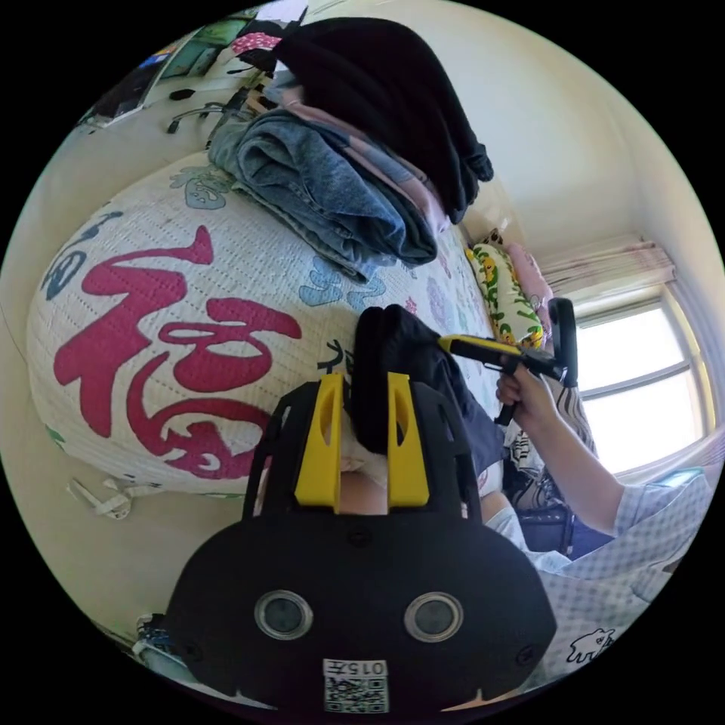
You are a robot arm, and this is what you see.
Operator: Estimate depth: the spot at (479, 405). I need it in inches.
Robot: 19.0
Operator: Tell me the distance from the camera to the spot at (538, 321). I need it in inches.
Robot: 41.8
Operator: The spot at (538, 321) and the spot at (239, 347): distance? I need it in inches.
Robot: 60.6
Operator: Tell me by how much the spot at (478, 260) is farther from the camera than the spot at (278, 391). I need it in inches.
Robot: 42.0
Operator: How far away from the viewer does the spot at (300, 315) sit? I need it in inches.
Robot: 7.3
